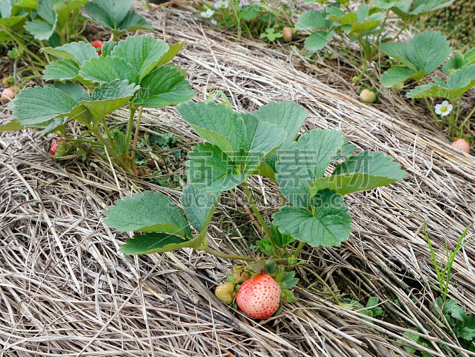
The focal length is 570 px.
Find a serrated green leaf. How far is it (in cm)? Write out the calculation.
Position in the image: (360, 174)
Opposite edges: (310, 185), (399, 165)
Size in pixels = √((399 − 310)² + (185 − 165)²) = 91 px
Real size ≈ 6.4 cm
Distance from the camera = focal length × real size / size in pixels = 570 × 6.4 / 91 = 40.1 cm
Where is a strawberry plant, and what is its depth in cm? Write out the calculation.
Position in the image: (267, 161)
Opposite edges: (104, 214), (396, 163)
Size in pixels = √((396 − 104)² + (214 − 163)²) = 296 px
Real size ≈ 21.4 cm
Distance from the camera = focal length × real size / size in pixels = 570 × 21.4 / 296 = 41.2 cm
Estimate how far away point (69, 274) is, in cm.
46.6
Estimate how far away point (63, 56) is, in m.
0.514
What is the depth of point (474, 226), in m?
0.519
